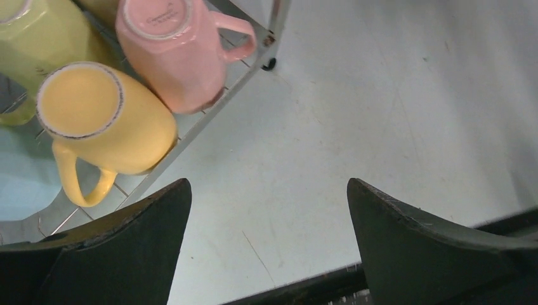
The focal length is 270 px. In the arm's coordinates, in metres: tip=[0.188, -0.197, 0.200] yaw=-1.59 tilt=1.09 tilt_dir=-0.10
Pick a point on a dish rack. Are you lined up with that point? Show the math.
Dish rack: pixel (45, 222)
Spot straight below the gripper: (243, 199)
Offset right in the picture ≈ -0.187 m
Offset up in the picture ≈ -0.025 m
Picture right, in the arm's axes = (cos(yaw), sin(yaw)) = (cos(-1.59), sin(-1.59)) = (-0.019, -1.000)
Picture up, in the arm's axes = (-sin(yaw), cos(yaw)) = (1.000, -0.019)
Move = offset right * picture right + offset up * picture up = -0.187 * (-0.019, -1.000) + (-0.025) * (1.000, -0.019) = (-0.021, 0.187) m
Goal = tip + move = (0.188, -0.197) + (-0.021, 0.187) = (0.167, -0.010) m
Distance to move = sqrt((-0.021)^2 + 0.187^2) = 0.188 m
Lined up (within 0.02 m)? 0.188 >= 0.02, so no
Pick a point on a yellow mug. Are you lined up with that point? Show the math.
Yellow mug: pixel (107, 121)
Spot straight below the gripper: (243, 199)
Offset right in the picture ≈ -0.102 m
Offset up in the picture ≈ 0.045 m
Picture right, in the arm's axes = (cos(yaw), sin(yaw)) = (cos(-1.59), sin(-1.59)) = (-0.019, -1.000)
Picture up, in the arm's axes = (-sin(yaw), cos(yaw)) = (1.000, -0.019)
Move = offset right * picture right + offset up * picture up = -0.102 * (-0.019, -1.000) + 0.045 * (1.000, -0.019) = (0.047, 0.101) m
Goal = tip + move = (0.188, -0.197) + (0.047, 0.101) = (0.235, -0.096) m
Distance to move = sqrt(0.047^2 + 0.101^2) = 0.111 m
Lined up (within 0.02 m)? 0.111 >= 0.02, so no
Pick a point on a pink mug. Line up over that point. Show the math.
Pink mug: pixel (167, 32)
Spot straight below the gripper: (243, 199)
Offset right in the picture ≈ -0.066 m
Offset up in the picture ≈ 0.108 m
Picture right, in the arm's axes = (cos(yaw), sin(yaw)) = (cos(-1.59), sin(-1.59)) = (-0.019, -1.000)
Picture up, in the arm's axes = (-sin(yaw), cos(yaw)) = (1.000, -0.019)
Move = offset right * picture right + offset up * picture up = -0.066 * (-0.019, -1.000) + 0.108 * (1.000, -0.019) = (0.109, 0.064) m
Goal = tip + move = (0.188, -0.197) + (0.109, 0.064) = (0.297, -0.133) m
Distance to move = sqrt(0.109^2 + 0.064^2) = 0.126 m
Lined up before moving (within 0.02 m)? 0.126 >= 0.02, so no
